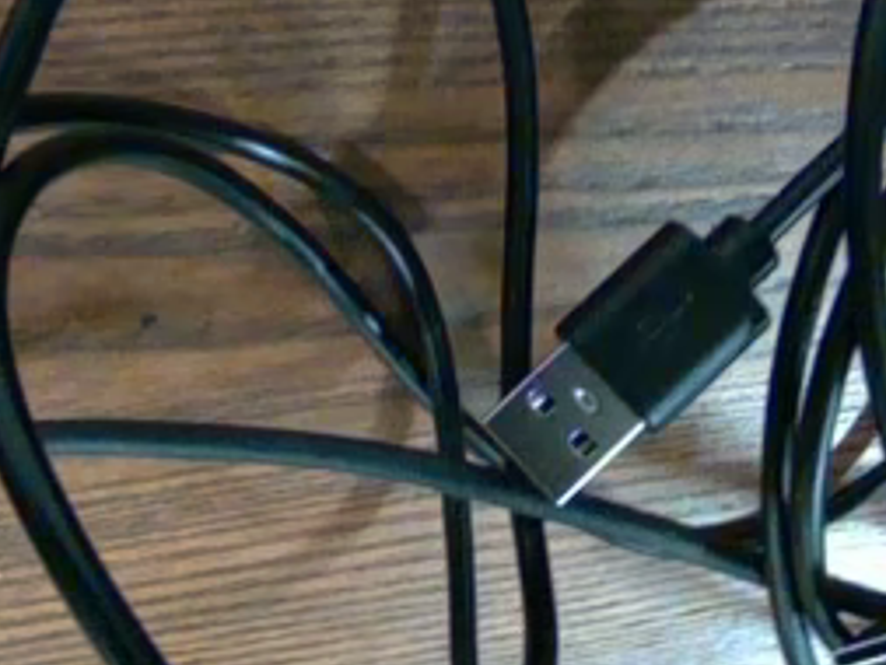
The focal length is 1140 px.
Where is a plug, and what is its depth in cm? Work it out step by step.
Position in the image: (670, 316)
Edges: (519, 469), (756, 232)
Span in pixels = √((756 − 519)² + (469 − 232)²) = 335 px
Real span ≈ 3.6 cm
Depth = focal length × real span ÷ span in pixels = 1140 × 3.6 ÷ 335 = 12.3 cm
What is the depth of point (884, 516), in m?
0.168
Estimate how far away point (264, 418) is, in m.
0.140
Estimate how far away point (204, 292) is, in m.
0.132
